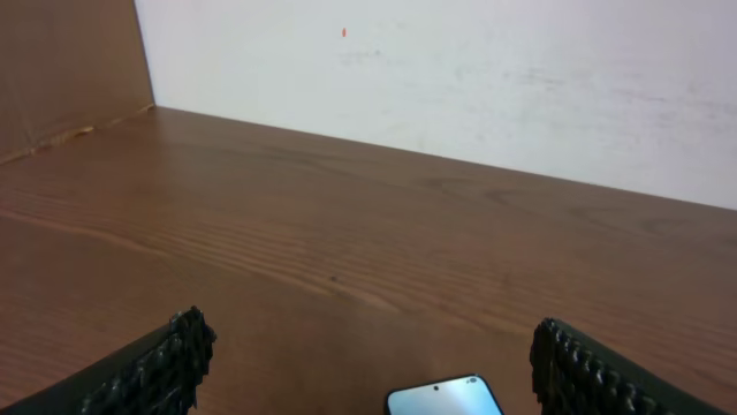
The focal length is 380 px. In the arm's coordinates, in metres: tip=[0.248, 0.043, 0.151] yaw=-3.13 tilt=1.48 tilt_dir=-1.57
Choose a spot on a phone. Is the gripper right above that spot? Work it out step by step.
Phone: pixel (458, 395)
Spot straight below the gripper: below the picture
Error right in the picture ≈ 0.074 m
Error up in the picture ≈ 0.084 m
Picture right, in the arm's axes = (cos(yaw), sin(yaw)) = (cos(-3.13), sin(-3.13)) = (-1.000, -0.012)
Picture up, in the arm's axes = (-sin(yaw), cos(yaw)) = (0.012, -1.000)
Move = error right · picture right + error up · picture up = 0.074 · (-1.000, -0.012) + 0.084 · (0.012, -1.000) = (-0.073, -0.085) m
New position = tip + move = (0.248, 0.043) + (-0.073, -0.085) = (0.175, -0.042) m
Distance to move = √((-0.073)² + (-0.085)²) = 0.112 m
Lined up (within 0.02 m)? 0.112 ≥ 0.02, so no
